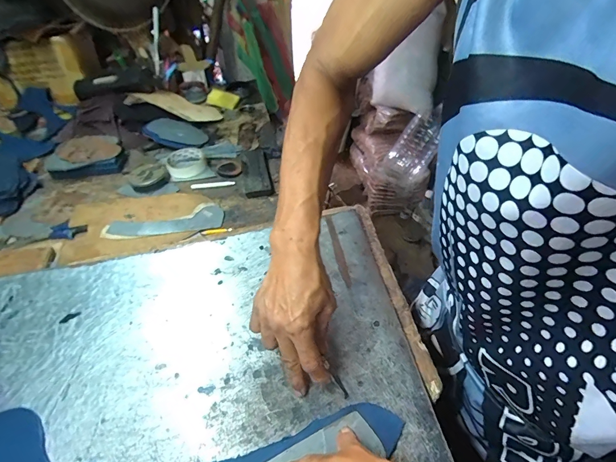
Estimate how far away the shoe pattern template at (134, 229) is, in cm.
63.4
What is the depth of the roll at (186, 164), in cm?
78.3
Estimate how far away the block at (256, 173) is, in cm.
72.8
